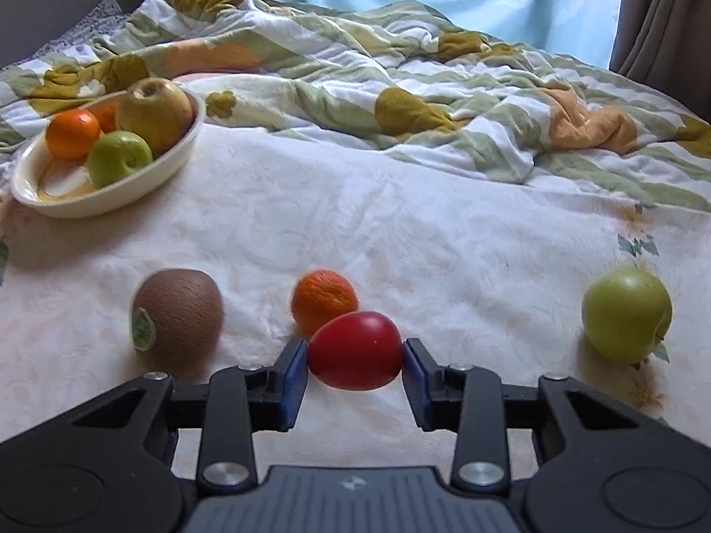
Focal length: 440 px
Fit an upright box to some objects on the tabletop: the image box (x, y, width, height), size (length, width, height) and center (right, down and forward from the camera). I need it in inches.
1. brown kiwi: [131, 269, 93, 110]; [2.0, 1.7, 1.5]; [-3.5, 1.4, 8.4] in

